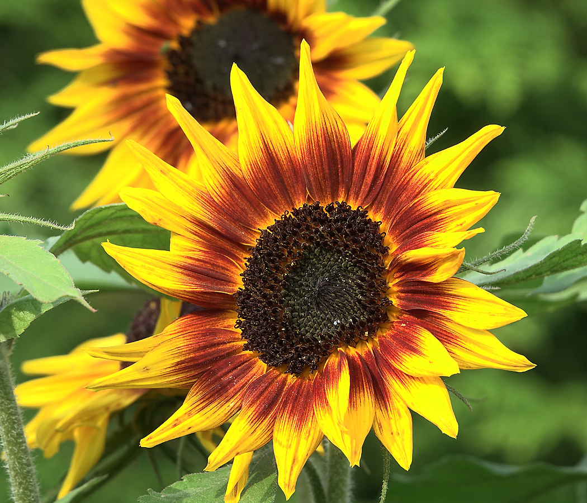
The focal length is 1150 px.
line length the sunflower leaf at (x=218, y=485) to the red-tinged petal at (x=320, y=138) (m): 0.105
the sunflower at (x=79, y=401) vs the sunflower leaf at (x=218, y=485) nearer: sunflower leaf
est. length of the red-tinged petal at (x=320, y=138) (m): 0.048
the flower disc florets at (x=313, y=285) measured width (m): 0.044
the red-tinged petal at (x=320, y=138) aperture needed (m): 0.016
